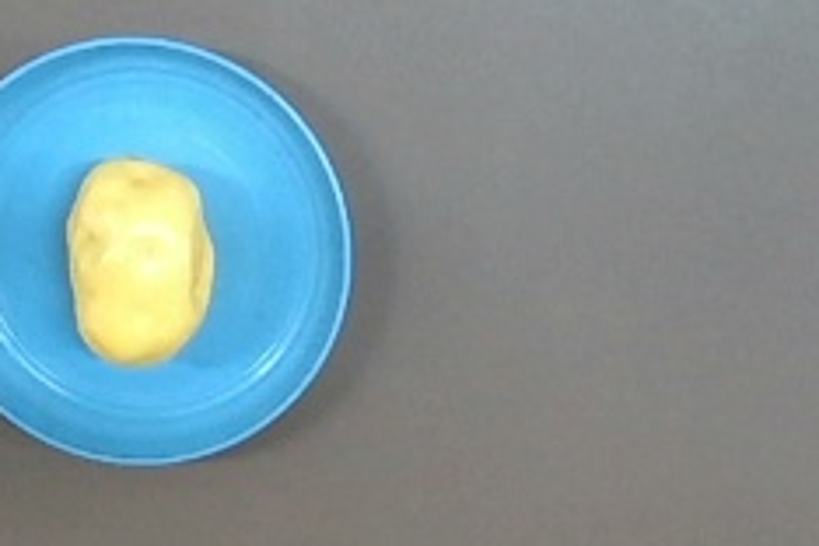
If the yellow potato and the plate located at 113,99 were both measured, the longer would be the plate.
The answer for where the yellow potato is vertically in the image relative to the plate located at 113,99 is down.
